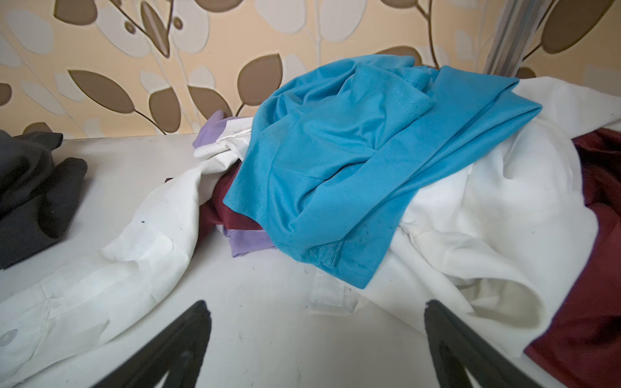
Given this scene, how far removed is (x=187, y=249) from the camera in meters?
0.210

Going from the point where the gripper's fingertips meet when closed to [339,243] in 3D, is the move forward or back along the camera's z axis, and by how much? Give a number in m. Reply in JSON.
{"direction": "forward", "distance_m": 0.099}

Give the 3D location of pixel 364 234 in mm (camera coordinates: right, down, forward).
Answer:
(42, 37, 188)

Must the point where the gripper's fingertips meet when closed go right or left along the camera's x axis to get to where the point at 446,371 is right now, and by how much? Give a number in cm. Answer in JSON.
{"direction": "right", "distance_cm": 5.2}

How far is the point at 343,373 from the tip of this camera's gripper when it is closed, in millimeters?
97

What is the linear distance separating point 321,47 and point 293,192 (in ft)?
1.025

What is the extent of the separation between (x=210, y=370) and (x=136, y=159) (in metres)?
0.365

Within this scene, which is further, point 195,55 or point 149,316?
point 195,55

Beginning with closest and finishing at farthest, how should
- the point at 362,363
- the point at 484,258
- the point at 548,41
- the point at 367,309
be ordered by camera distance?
1. the point at 484,258
2. the point at 362,363
3. the point at 367,309
4. the point at 548,41

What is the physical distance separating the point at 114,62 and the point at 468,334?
611 mm

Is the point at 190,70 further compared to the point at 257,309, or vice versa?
the point at 190,70

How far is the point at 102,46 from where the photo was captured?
39.7cm

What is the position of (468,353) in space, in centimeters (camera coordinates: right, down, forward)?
(5.2, 5.2, 7.3)

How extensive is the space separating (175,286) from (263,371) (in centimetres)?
11.5

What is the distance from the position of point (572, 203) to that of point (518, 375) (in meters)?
0.122

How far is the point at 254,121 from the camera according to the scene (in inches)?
9.99

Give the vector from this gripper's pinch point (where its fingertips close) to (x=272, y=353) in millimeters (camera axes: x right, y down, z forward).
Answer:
(-32, 67, 71)

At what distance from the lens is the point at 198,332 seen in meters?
0.081

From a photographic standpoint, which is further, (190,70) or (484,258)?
(190,70)

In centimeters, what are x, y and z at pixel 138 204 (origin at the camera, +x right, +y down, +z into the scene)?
(-24.2, 2.0, 29.7)

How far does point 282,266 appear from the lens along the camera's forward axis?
0.713 feet

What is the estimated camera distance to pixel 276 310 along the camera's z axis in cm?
18.8

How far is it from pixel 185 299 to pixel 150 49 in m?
0.428

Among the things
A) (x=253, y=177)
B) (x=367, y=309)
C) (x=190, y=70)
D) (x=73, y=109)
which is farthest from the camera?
(x=73, y=109)

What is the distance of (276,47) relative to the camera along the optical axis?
1.283 ft

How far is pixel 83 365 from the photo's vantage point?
0.543 ft

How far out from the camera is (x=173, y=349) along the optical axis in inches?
2.58
